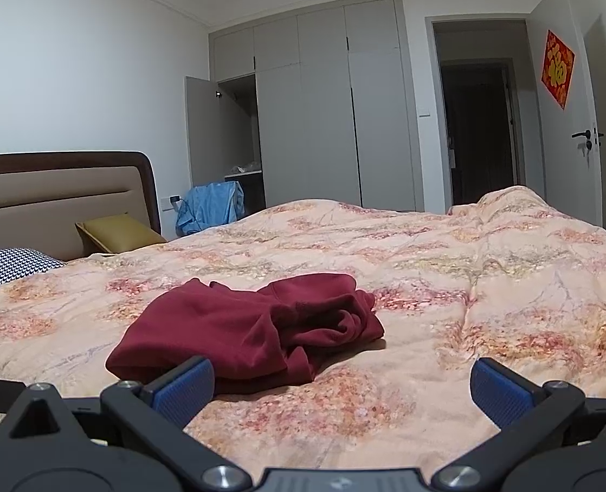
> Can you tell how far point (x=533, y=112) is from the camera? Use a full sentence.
The distance from the camera to point (x=533, y=112) is 353 centimetres.
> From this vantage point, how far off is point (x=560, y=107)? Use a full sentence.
The range from the camera to point (x=560, y=107) is 220 centimetres.
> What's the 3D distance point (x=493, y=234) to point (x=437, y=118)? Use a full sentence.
The 3D distance between point (x=493, y=234) and point (x=437, y=118) comes to 226 centimetres.
